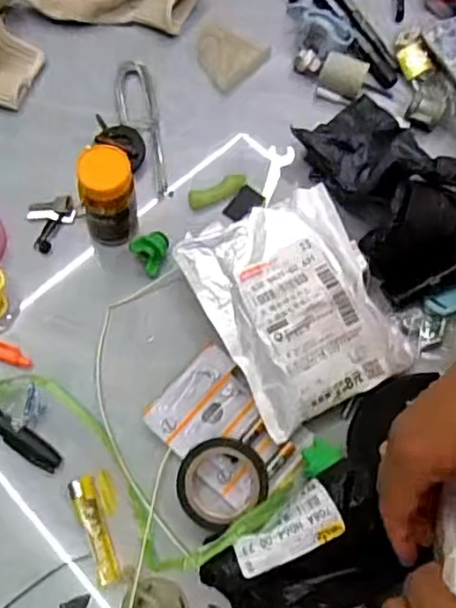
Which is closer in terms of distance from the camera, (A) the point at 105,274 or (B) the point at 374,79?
(A) the point at 105,274

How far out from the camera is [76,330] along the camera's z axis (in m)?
0.51

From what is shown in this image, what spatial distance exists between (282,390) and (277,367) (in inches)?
0.70

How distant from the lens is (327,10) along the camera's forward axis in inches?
24.79

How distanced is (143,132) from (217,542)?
1.204ft

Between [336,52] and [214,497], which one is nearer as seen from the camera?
[214,497]

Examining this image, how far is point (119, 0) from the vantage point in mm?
617

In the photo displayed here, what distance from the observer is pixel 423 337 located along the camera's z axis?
532mm

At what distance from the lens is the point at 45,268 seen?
53.1cm

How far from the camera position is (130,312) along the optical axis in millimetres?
518

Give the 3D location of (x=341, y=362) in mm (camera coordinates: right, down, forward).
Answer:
(86, 45, 487)

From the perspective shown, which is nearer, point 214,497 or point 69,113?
point 214,497

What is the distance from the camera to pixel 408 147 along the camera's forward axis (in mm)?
591

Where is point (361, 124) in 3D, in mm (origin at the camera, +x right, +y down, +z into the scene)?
(125, -170, 599)

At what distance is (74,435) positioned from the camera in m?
0.47

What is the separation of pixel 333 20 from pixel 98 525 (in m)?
0.52

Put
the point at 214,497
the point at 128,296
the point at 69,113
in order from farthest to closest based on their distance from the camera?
the point at 69,113 → the point at 128,296 → the point at 214,497

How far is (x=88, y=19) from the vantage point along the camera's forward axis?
0.62 metres

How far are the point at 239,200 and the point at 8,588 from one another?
0.37 metres

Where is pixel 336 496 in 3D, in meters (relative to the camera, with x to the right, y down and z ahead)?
(0.074, 0.132, 0.430)

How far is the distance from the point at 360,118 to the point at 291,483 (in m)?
0.34

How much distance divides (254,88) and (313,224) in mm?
182

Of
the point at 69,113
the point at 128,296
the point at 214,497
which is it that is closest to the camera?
the point at 214,497
